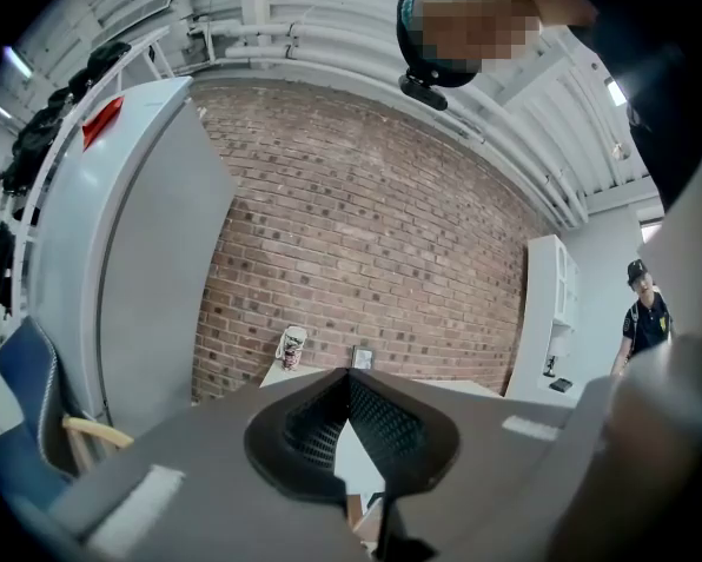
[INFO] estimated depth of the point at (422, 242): 93.6 cm.
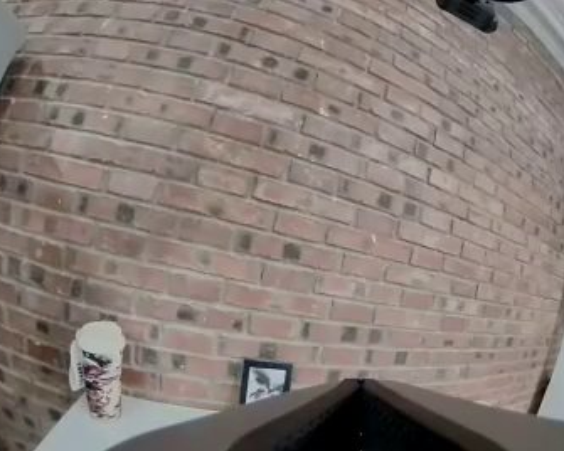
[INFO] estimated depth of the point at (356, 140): 57.7 cm.
